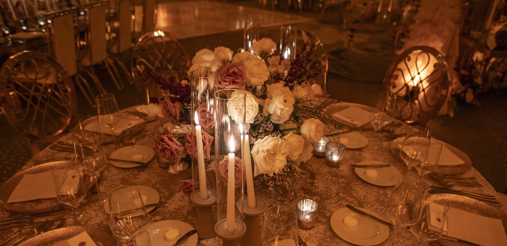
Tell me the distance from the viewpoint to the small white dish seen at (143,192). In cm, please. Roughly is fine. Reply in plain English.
Measured from the camera, the small white dish seen at (143,192) is 130 cm away.

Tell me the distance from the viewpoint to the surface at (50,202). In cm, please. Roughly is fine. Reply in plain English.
Measured from the camera, the surface at (50,202) is 128 cm away.

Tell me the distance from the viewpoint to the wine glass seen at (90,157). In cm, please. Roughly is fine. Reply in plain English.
Measured from the camera, the wine glass seen at (90,157) is 132 cm away.

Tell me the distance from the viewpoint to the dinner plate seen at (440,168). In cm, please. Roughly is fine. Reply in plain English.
Measured from the camera, the dinner plate seen at (440,168) is 148 cm away.

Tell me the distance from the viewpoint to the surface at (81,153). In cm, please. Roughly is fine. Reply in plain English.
Measured from the camera, the surface at (81,153) is 132 cm away.

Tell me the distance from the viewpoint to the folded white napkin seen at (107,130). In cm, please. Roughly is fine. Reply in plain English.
Measured from the camera, the folded white napkin seen at (107,130) is 163 cm away.

